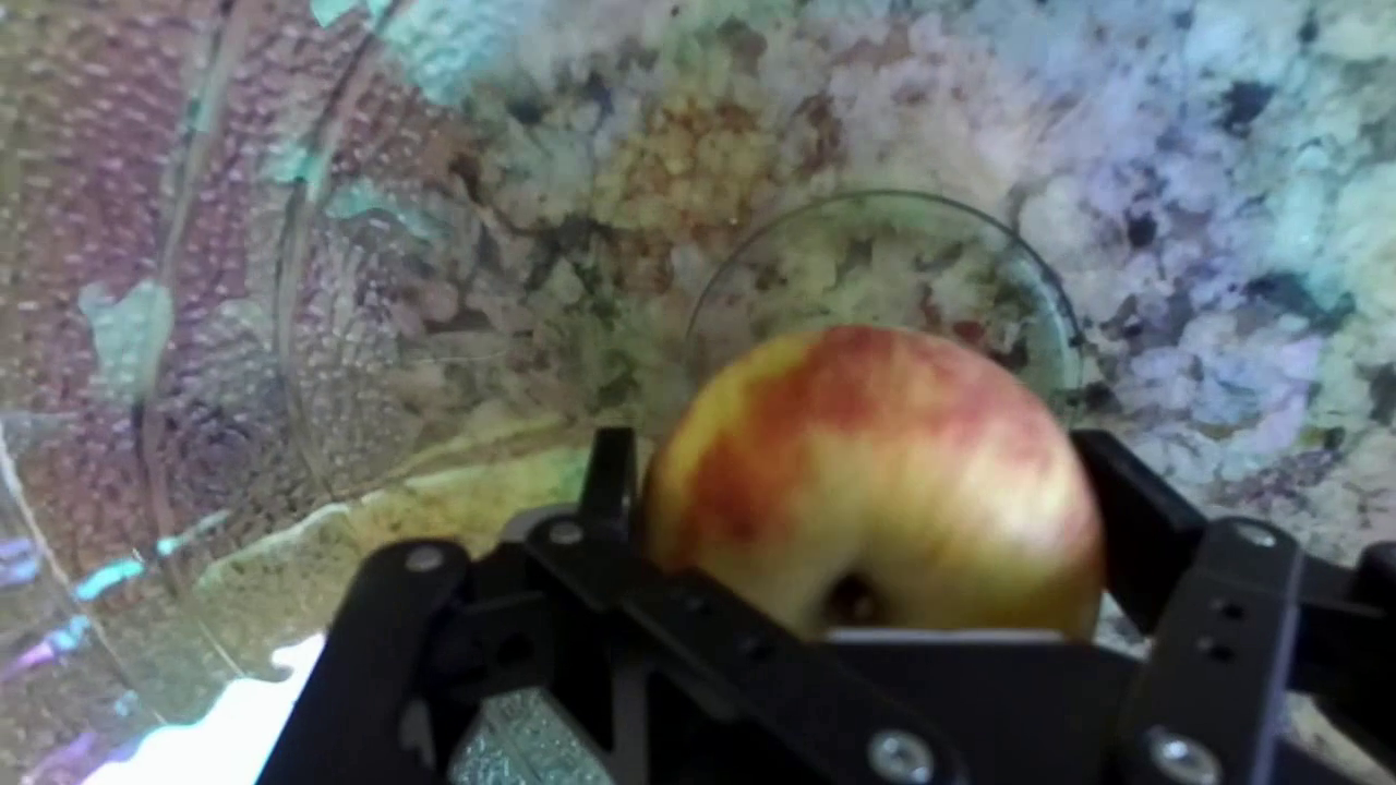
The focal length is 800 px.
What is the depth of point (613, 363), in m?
0.195
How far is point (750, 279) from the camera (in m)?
0.182
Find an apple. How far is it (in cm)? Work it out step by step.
Pixel: (869, 488)
Endpoints: (645, 481), (1087, 482)
Size in the image = √((1087 - 645)² + (482 - 481)²) = 442 px
Real size ≈ 7.3 cm
Distance = focal length · real size / size in the image = 800 · 7.3 / 442 = 13.2 cm
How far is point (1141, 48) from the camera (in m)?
0.153
